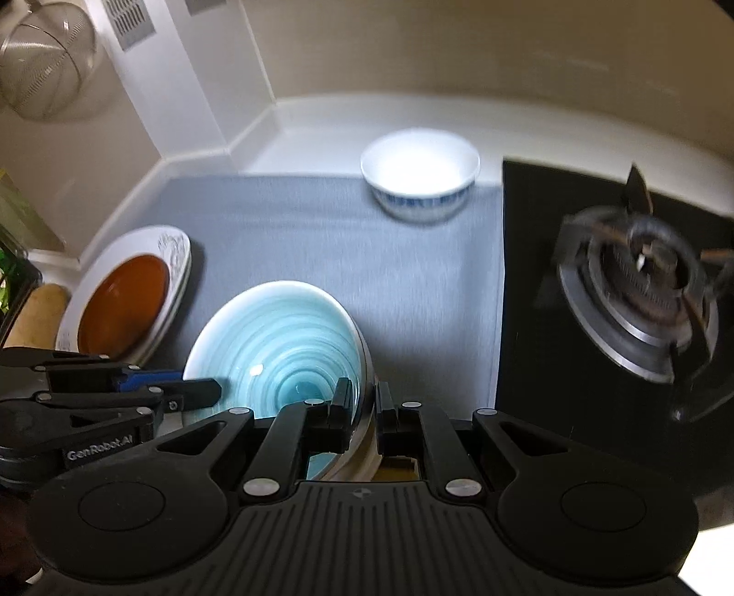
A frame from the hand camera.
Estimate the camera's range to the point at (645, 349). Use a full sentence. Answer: Along the camera's viewing axis, the point at (645, 349) is 218 millimeters out.
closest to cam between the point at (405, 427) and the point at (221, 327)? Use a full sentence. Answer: Of the two, the point at (405, 427) and the point at (221, 327), the one nearest the camera is the point at (405, 427).
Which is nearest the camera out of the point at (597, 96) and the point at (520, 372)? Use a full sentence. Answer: Comparing how far the point at (597, 96) and the point at (520, 372) are from the camera, the nearer is the point at (520, 372).
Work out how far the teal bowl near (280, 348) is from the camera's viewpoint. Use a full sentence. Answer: From where the picture was taken, the teal bowl near (280, 348) is about 188 millimeters away.
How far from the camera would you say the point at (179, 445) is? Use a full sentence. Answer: Seen from the camera, the point at (179, 445) lies at a depth of 70 millimeters.
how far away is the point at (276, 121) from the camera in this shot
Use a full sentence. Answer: The point at (276, 121) has a depth from the camera of 494 millimeters.
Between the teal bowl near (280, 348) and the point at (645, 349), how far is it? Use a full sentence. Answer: The real-world distance between the point at (645, 349) and the teal bowl near (280, 348) is approximately 286 millimeters.
